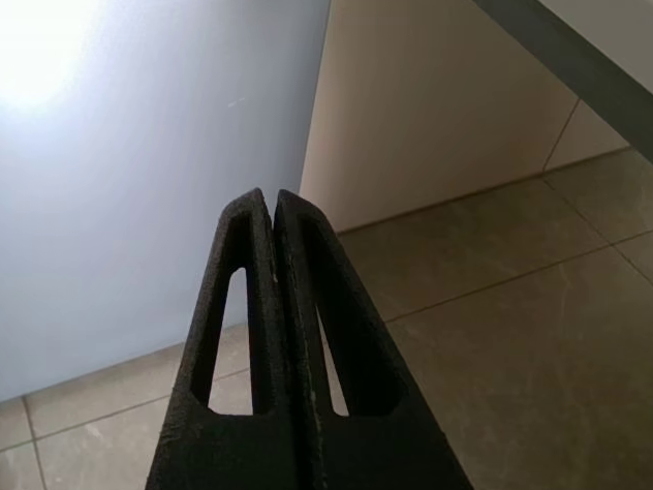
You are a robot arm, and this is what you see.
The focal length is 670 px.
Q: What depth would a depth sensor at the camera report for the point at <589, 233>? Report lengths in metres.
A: About 1.56 metres.
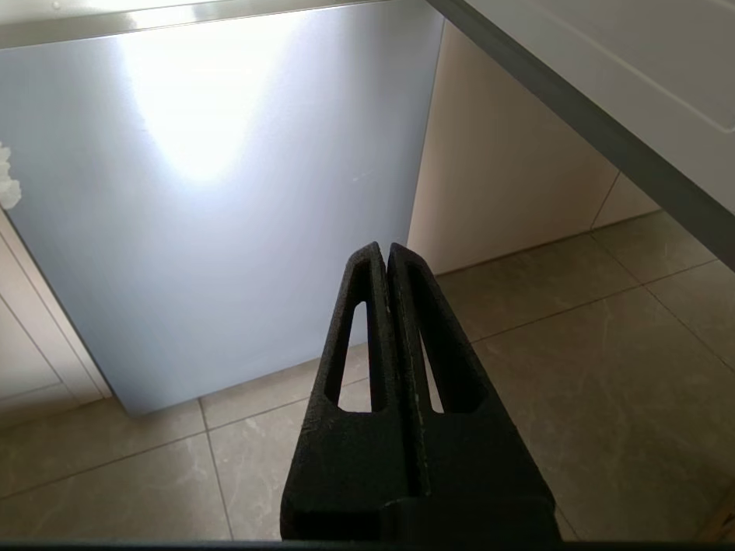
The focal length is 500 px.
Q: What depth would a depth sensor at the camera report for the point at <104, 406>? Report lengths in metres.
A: About 1.09 metres.
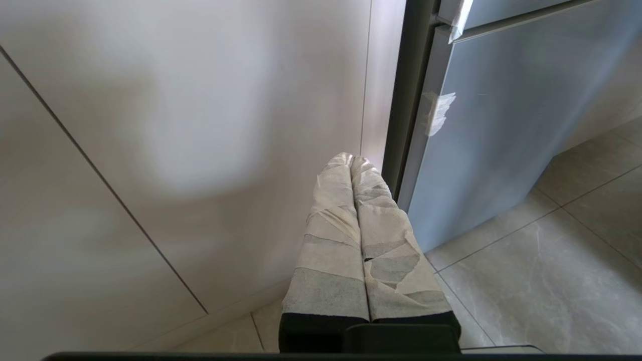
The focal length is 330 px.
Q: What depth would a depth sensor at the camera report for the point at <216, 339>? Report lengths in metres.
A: About 1.00 metres.
